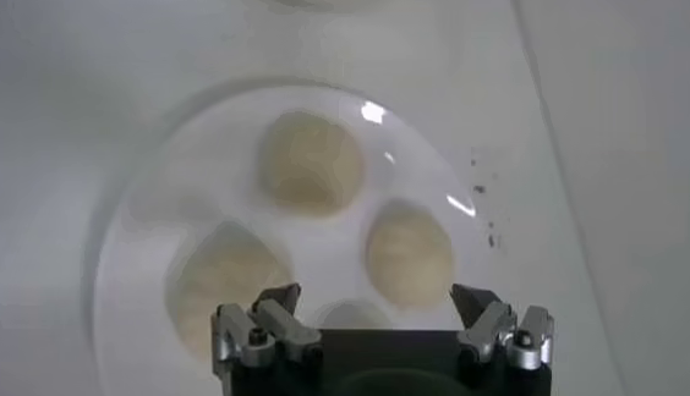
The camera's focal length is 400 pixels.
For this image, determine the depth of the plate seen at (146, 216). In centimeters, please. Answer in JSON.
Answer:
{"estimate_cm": 26.1}
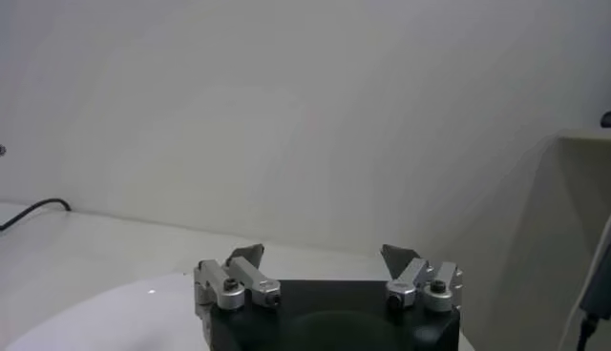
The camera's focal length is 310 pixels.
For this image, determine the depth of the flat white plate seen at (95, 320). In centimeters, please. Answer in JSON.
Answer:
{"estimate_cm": 29.7}
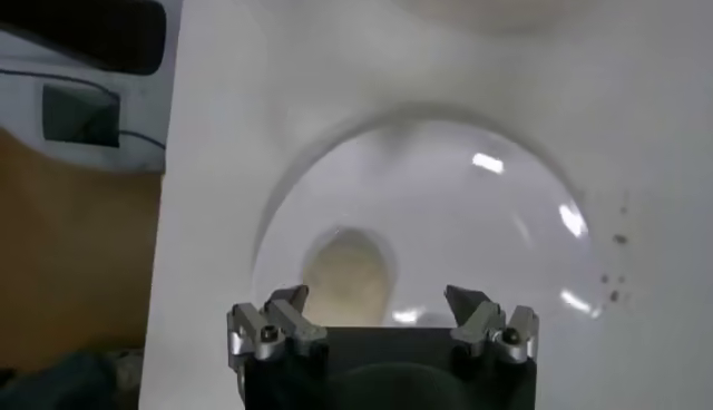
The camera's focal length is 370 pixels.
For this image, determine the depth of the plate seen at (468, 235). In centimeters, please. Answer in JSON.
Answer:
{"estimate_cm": 34.5}
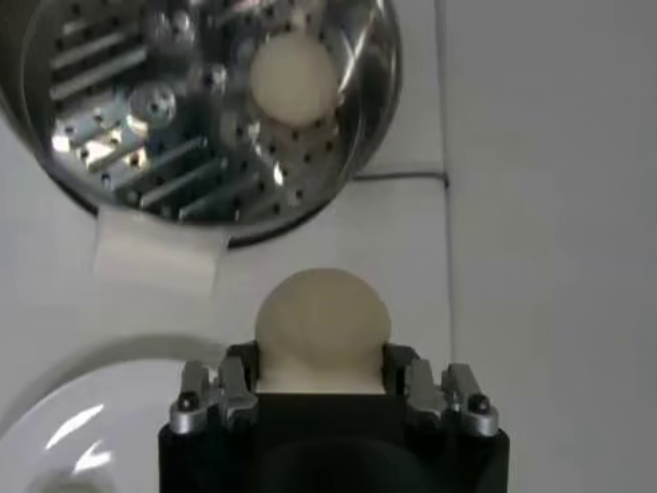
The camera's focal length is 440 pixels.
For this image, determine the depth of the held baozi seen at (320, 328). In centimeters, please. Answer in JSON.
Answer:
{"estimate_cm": 21.5}
